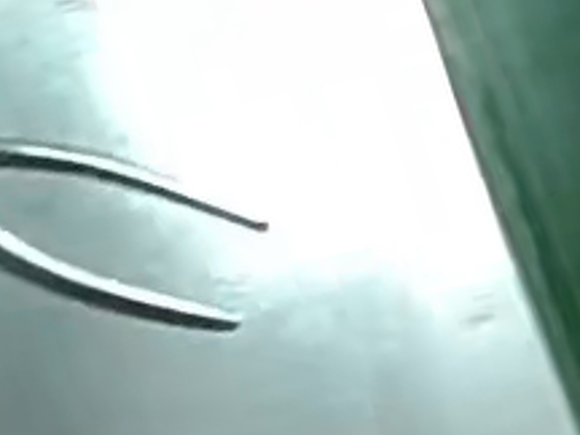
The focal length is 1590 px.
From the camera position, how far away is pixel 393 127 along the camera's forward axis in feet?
1.852

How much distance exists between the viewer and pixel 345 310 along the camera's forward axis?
1.833 ft

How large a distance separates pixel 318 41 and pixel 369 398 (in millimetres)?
127

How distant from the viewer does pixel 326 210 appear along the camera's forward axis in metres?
0.563

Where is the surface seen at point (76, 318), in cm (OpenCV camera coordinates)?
(-7.3, 3.4, 54.1)

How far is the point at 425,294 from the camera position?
55.9cm

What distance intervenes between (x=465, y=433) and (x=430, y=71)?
0.414 feet

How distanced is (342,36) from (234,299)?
0.102 meters

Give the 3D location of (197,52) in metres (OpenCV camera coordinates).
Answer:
(-0.033, -0.059, 0.568)

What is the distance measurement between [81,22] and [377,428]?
0.176m

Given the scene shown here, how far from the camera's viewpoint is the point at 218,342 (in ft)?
1.793

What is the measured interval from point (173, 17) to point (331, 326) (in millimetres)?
123

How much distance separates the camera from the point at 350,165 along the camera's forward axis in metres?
0.564

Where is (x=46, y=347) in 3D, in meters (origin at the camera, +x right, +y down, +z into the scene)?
(-0.083, 0.044, 0.539)

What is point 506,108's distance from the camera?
1.933ft

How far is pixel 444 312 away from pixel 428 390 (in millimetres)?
27

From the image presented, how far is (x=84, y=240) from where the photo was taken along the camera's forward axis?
55.1 centimetres

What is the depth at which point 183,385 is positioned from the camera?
545 mm
